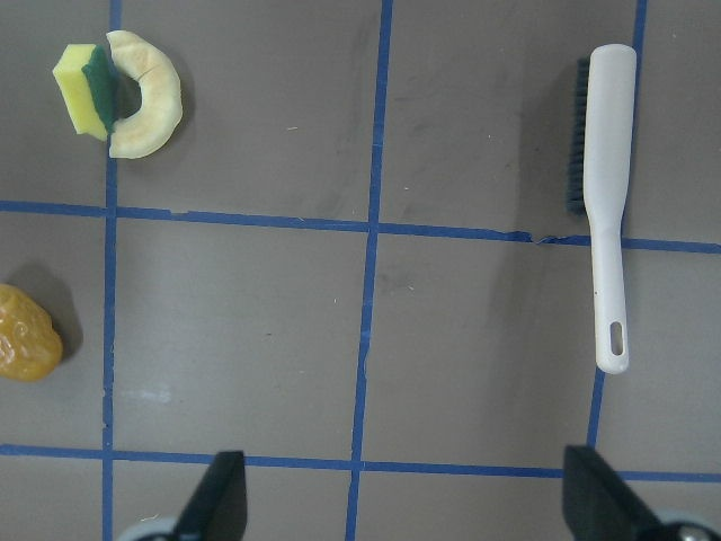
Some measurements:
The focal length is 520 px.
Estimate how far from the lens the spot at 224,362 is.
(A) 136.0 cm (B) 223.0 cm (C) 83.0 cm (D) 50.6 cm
D
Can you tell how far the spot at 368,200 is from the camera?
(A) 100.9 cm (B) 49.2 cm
B
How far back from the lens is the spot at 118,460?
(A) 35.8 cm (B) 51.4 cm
B
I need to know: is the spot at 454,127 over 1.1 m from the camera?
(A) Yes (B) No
B
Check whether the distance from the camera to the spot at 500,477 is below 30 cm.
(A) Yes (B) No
B
